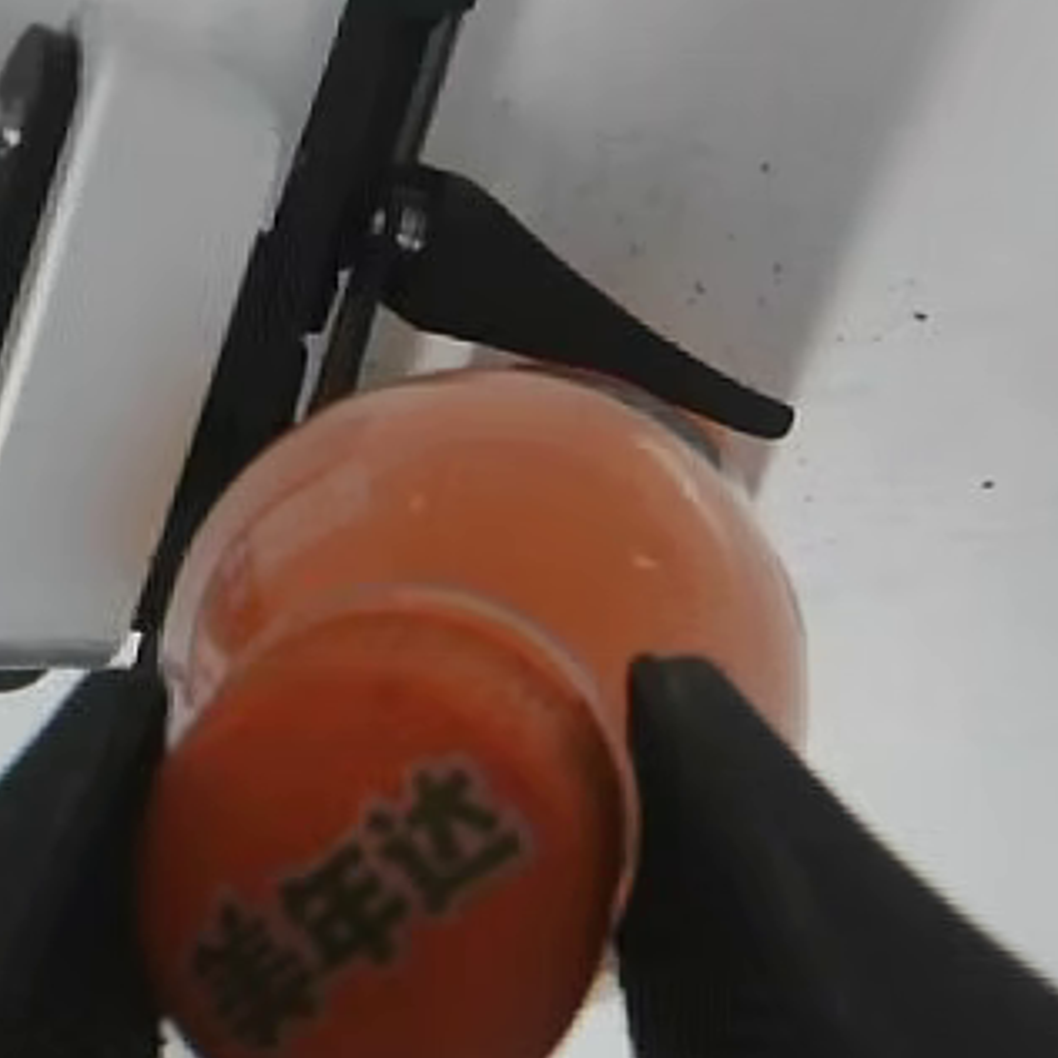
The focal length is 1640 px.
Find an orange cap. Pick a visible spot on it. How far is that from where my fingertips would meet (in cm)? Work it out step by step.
Where the fingertips would meet: pixel (403, 787), depth ≈ 12.1 cm
Orange cap: pixel (393, 821), depth ≈ 9.2 cm
Ahead = object depth - fingertip depth = 9.2 - 12.1 = -2.9 cm
Right of the fingertips ≈ 0.0 cm
Down from the fingertips ≈ -0.4 cm
Straight-line distance = sqrt(ahead^2 + right^2 + down^2) = sqrt((-2.9)^2 + 0.0^2 + (-0.4)^2) = 2.9 cm
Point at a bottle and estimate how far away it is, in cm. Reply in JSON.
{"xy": [406, 537], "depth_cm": 12.2}
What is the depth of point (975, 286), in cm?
30.9
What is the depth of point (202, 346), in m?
0.174
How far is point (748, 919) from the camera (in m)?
0.086
